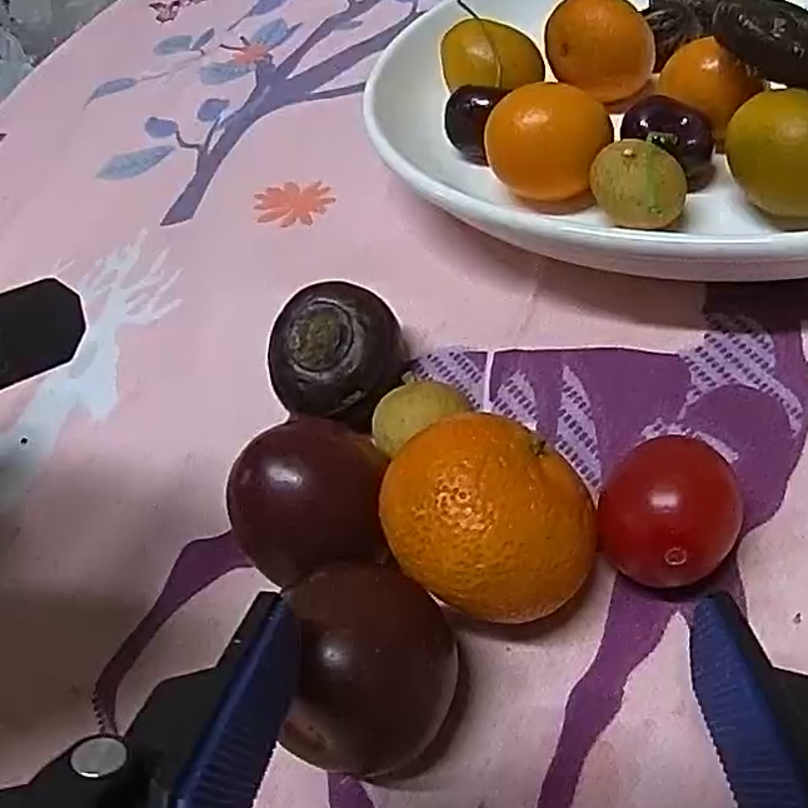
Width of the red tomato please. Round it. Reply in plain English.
Edge to edge, the red tomato spans 0.03 m.
